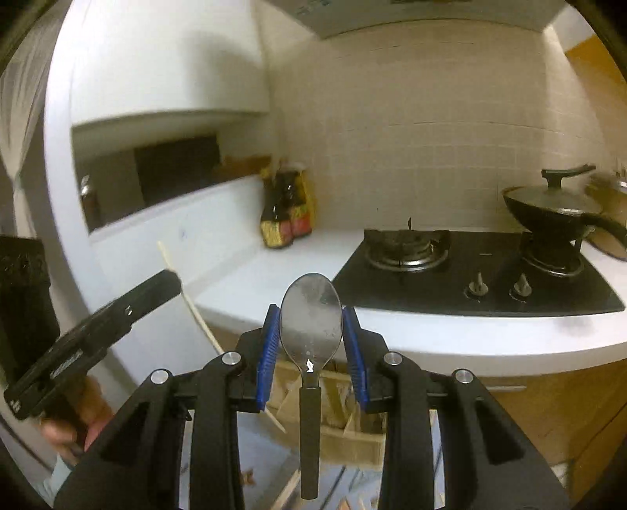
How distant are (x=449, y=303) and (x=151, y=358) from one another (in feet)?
2.215

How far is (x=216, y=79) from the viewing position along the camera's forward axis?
58.5cm

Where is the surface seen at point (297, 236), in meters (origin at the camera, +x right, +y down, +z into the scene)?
(-0.054, -0.069, 0.856)

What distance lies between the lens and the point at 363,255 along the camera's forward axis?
0.636 meters

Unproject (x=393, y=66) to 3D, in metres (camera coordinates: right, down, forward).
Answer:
(0.274, -0.644, 0.597)

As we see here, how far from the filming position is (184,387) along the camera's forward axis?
65 mm

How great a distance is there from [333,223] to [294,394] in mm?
766

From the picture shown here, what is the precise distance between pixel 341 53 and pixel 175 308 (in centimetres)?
99.1

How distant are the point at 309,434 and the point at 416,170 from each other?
826 millimetres

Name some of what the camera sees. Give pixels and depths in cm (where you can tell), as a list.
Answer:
- slatted beige plastic utensil basket [345,416]
- black-handled spoon [310,326]: 11.1 cm

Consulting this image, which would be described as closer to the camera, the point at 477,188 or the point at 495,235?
the point at 495,235

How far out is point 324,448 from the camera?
232 millimetres

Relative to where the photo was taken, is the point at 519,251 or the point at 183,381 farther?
the point at 519,251

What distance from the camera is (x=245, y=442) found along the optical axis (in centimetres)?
31.0

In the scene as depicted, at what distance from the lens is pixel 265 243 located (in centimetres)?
85.7

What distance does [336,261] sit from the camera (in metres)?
0.644

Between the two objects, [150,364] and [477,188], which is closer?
[150,364]

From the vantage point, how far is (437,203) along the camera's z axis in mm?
744
